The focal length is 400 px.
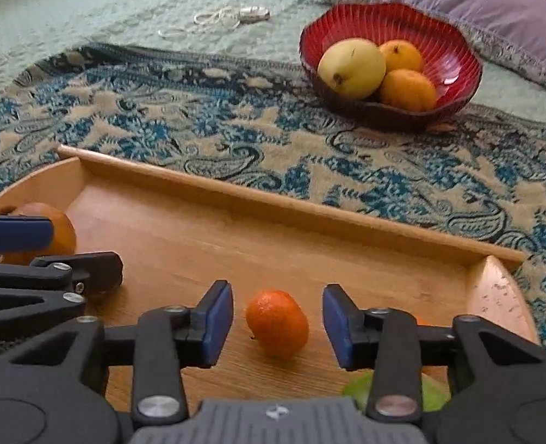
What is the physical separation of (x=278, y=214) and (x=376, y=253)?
0.074 metres

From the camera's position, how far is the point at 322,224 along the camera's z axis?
0.280 metres

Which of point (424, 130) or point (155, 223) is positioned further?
point (424, 130)

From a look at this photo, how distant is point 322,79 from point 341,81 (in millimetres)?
23

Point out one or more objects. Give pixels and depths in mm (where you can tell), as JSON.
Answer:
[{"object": "shallow wooden tray", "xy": [284, 235], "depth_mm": 282}, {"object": "pale green rounded fruit", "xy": [357, 387]}]

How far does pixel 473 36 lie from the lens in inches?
25.51

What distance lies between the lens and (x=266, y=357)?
216 millimetres

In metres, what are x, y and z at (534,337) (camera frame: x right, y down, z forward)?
(0.146, 0.068, 0.187)

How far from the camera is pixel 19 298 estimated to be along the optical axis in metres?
0.110

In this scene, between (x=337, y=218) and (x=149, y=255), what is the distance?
13.0 centimetres

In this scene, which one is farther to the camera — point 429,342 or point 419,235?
point 419,235

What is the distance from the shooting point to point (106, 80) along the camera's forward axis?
46.7 cm

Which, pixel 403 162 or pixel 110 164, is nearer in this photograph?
pixel 110 164

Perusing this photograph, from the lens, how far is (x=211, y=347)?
0.321ft

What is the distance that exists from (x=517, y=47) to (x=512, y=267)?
572 mm

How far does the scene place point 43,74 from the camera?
0.480 meters

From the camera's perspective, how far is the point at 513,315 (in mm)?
208

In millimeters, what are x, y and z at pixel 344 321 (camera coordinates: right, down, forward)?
(19, 26, 104)
